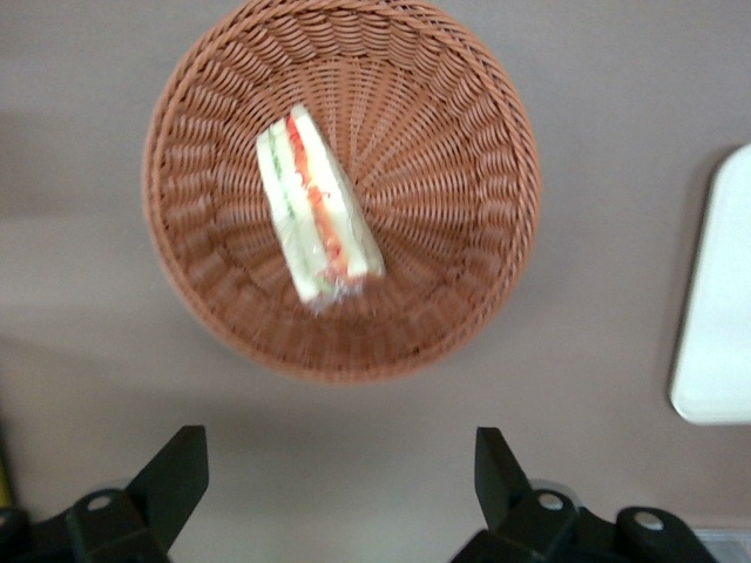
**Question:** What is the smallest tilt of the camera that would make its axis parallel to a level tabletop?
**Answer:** approx. 73°

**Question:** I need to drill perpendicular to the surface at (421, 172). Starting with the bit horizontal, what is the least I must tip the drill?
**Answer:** approx. 86°

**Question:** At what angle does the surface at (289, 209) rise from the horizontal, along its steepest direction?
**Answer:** approx. 45°

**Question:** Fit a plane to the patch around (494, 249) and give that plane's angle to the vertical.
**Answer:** approx. 27°

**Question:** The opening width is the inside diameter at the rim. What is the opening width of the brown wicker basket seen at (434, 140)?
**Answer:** approx. 27 cm

